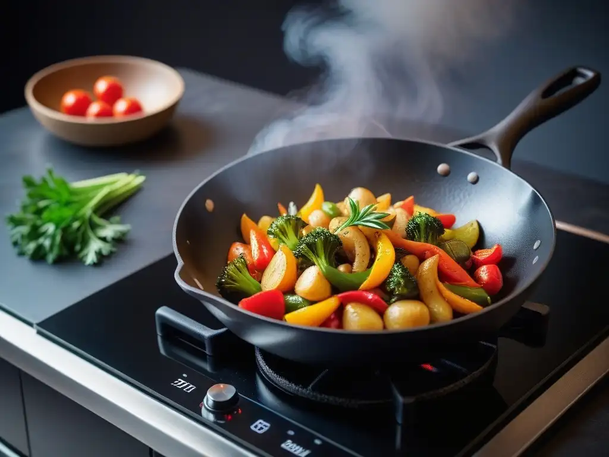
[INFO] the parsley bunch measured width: 9 centimeters
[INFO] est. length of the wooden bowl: 17 centimeters
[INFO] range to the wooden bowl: 129 centimeters
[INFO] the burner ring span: 16 centimeters
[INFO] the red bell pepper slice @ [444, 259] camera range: 84 centimeters
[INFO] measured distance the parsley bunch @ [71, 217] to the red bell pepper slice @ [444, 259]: 35 centimeters
